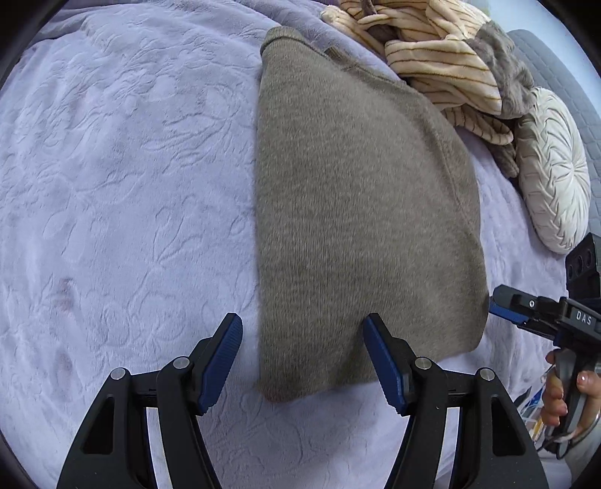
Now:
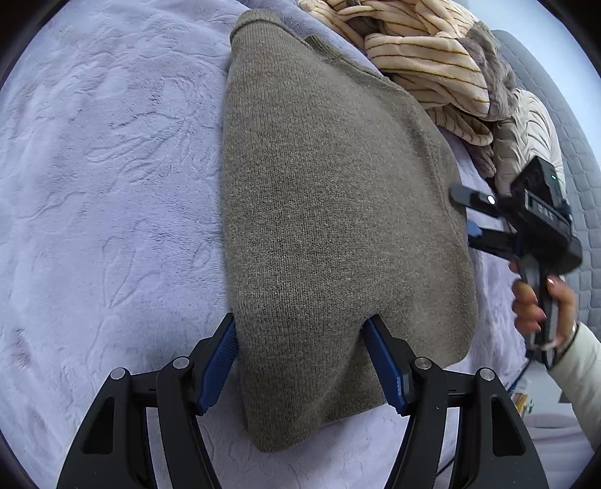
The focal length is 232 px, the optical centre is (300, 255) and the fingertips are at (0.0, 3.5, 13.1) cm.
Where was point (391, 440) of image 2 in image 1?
[398, 423]
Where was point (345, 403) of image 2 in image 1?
[353, 371]
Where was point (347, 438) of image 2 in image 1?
[354, 409]
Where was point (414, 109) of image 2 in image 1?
[426, 109]
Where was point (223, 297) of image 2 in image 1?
[253, 259]
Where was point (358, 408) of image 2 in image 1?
[366, 377]
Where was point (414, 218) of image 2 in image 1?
[422, 203]
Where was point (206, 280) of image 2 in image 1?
[240, 244]
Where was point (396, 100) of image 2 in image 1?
[409, 102]
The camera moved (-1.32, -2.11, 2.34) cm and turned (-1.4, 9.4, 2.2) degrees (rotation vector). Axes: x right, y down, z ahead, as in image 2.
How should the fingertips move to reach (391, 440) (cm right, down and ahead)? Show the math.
Same point in image 1: (398, 423)
Lens distortion: too large to triangulate
Depth by eye: about 13.8 cm
Right of the camera: about 7.7 cm
Down from the camera: about 15.6 cm
Offset = (right, down, depth) - fingertips = (7.7, 15.6, 13.8) - (0.0, 3.5, 13.1) = (7.7, 12.1, 0.7) cm
If I closed now, would that point be between the fingertips? no
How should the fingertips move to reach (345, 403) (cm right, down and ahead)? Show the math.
Same point in image 1: (353, 371)
Lens distortion: too large to triangulate
Depth by eye: about 11.6 cm
Right of the camera: about 2.7 cm
Down from the camera: about 8.8 cm
Offset = (right, down, depth) - fingertips = (2.7, 8.8, 11.6) - (0.0, 3.5, 13.1) = (2.7, 5.3, -1.5) cm
If I closed now, would that point be between the fingertips? no
